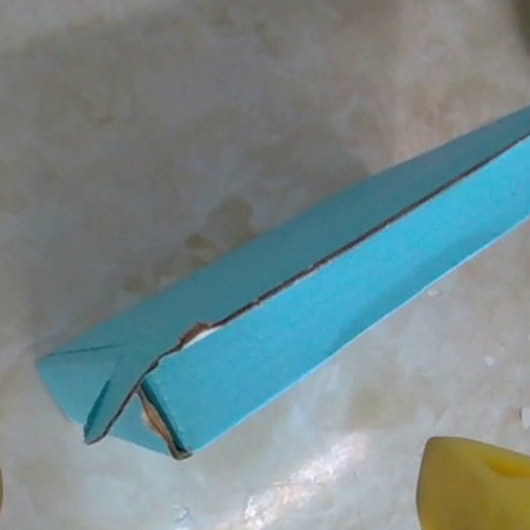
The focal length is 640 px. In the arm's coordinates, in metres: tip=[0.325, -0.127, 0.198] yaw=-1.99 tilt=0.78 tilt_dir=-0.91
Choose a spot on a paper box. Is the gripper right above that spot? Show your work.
Paper box: pixel (188, 362)
Going straight down, the gripper lands at: (14, 408)
Offset right in the image ≈ 0.019 m
Offset up in the image ≈ 0.016 m
Image right, in the arm's axes = (cos(yaw), sin(yaw)) = (cos(-1.99), sin(-1.99)) = (-0.407, -0.913)
Image up, in the arm's axes = (-sin(yaw), cos(yaw)) = (0.913, -0.407)
Move = offset right * image right + offset up * image up = 0.019 * (-0.407, -0.913) + 0.016 * (0.913, -0.407) = (0.007, -0.024) m
Goal = tip + move = (0.325, -0.127) + (0.007, -0.024) = (0.332, -0.151) m
Distance to move = sqrt(0.007^2 + (-0.024)^2) = 0.025 m
Lined up (within 0.02 m)? 0.025 >= 0.02, so no
